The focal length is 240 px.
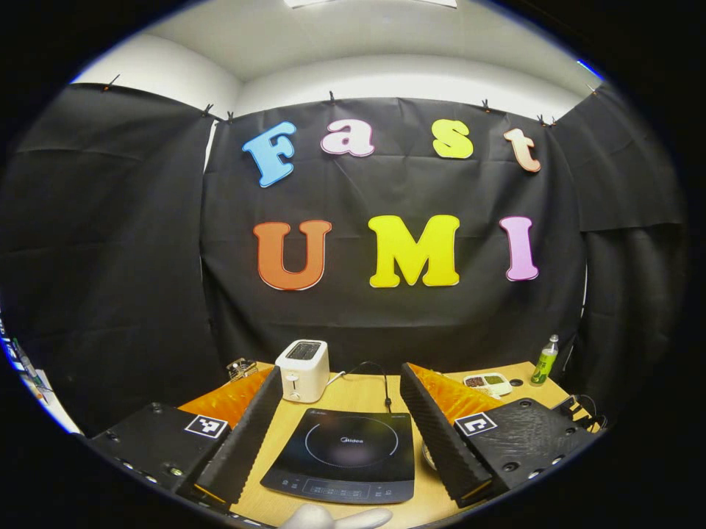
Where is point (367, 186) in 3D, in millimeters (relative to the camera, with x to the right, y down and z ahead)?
(54, -324, 813)

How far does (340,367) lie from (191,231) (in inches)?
32.77

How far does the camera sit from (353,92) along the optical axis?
85.0 centimetres

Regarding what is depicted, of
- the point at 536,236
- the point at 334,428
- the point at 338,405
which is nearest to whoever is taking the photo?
the point at 334,428

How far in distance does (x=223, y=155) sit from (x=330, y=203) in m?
0.600

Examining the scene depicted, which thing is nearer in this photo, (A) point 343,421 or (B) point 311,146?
(A) point 343,421

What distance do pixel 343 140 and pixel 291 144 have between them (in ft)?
0.717

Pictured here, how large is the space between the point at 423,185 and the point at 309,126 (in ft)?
1.829

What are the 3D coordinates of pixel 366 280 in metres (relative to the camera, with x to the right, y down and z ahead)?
(0.048, 0.063, 0.817)

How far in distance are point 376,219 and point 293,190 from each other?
0.337 m

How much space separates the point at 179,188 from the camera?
26.97 inches

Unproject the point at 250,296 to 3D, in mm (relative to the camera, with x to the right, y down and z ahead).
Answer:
(-391, 138, 830)

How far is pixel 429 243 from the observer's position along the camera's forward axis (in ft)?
2.616

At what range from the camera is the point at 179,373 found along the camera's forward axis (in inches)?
24.27

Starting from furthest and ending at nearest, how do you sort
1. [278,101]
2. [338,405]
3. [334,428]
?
[278,101] → [338,405] → [334,428]

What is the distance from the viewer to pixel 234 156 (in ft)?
2.803

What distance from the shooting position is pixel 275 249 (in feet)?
2.738

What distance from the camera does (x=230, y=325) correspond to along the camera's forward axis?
841 mm

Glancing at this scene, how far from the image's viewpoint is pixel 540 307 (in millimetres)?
743

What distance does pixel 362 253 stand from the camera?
81.8cm

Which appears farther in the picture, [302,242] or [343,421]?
[302,242]

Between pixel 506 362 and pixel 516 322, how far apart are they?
203 millimetres

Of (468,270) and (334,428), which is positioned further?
(468,270)
